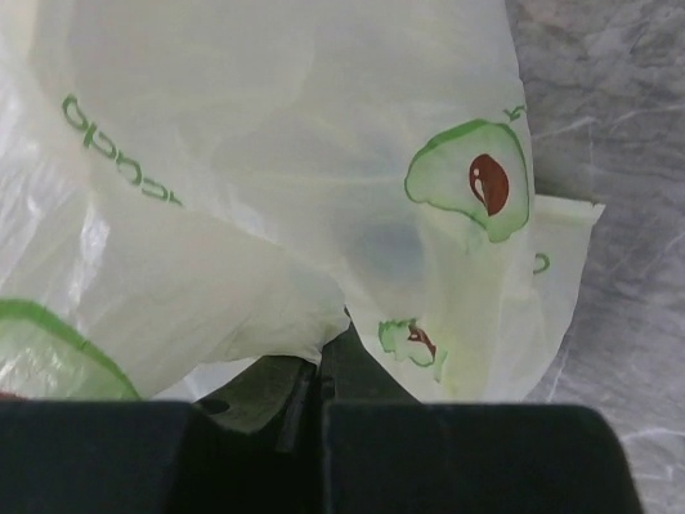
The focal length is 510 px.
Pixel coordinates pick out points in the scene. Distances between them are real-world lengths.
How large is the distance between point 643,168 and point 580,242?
40 mm

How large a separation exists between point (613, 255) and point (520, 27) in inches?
4.21

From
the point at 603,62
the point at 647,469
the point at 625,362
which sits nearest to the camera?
the point at 603,62

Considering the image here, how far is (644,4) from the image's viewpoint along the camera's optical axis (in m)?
0.169

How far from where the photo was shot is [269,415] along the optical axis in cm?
7.0

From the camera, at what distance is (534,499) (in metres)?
0.030

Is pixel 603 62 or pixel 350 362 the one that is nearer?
pixel 350 362

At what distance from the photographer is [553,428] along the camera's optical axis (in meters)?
0.033

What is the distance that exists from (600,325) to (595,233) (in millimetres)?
52

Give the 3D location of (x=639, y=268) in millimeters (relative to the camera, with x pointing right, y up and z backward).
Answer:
(131, -5, -221)

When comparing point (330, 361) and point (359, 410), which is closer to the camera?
point (359, 410)

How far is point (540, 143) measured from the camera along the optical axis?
0.710ft

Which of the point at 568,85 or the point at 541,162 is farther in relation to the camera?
the point at 541,162

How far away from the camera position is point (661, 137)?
0.616 feet

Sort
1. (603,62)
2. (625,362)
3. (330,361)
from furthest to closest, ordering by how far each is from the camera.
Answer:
(625,362)
(603,62)
(330,361)

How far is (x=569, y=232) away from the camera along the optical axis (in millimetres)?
220

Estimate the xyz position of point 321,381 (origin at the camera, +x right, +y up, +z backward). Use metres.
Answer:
(-0.004, -0.022, -0.090)

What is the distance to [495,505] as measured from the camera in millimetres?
30

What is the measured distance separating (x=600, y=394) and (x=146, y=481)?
0.290m

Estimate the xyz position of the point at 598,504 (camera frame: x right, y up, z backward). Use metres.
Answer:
(0.015, -0.015, -0.030)

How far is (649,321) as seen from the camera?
231 mm
